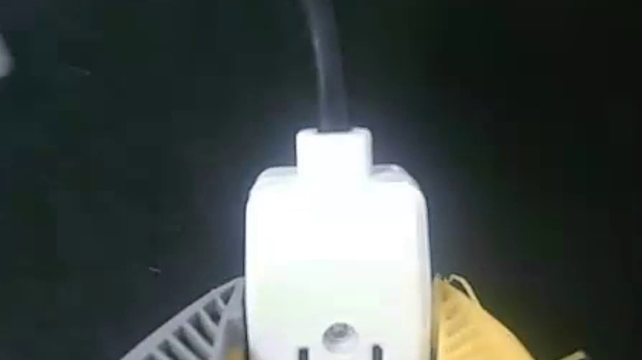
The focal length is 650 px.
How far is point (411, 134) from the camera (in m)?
0.18
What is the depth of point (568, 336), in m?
0.19
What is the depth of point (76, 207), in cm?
18.7
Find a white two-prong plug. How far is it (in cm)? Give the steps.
Pixel: (335, 231)
Opposite edges: (246, 297), (430, 297)
Span in the image = 430 - 246 = 184 px
True span ≈ 3.3 cm
Distance = focal length * true span / span in the image = 650 * 3.3 / 184 = 11.7 cm
